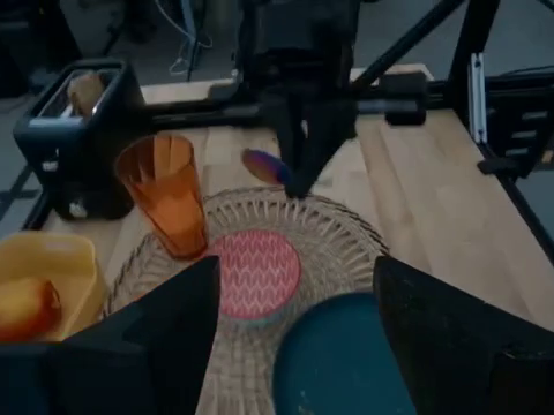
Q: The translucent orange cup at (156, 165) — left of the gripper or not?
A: Yes
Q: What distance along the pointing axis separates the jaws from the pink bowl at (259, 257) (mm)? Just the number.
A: 302
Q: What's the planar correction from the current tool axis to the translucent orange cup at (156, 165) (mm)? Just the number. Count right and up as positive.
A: -156, -52
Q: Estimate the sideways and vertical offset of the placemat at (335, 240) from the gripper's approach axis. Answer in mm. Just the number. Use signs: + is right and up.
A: 79, -161
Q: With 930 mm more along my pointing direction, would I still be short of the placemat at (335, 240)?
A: No
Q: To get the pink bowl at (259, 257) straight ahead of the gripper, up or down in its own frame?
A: down
